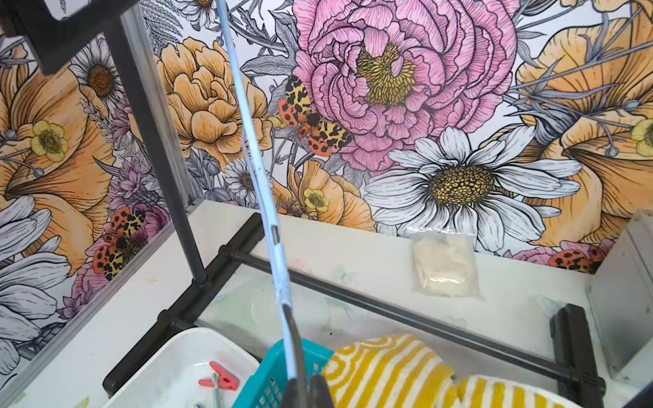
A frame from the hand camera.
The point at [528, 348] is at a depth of 0.500 metres.
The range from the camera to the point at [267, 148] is 0.683 metres.
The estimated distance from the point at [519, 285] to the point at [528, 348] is 0.116 metres.
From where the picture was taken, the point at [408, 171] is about 0.615 metres away.
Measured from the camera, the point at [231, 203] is 0.803 metres away.
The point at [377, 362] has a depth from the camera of 0.353 metres.
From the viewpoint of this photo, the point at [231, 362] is 0.440 metres away.
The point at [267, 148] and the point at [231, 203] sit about 0.198 metres from each other.
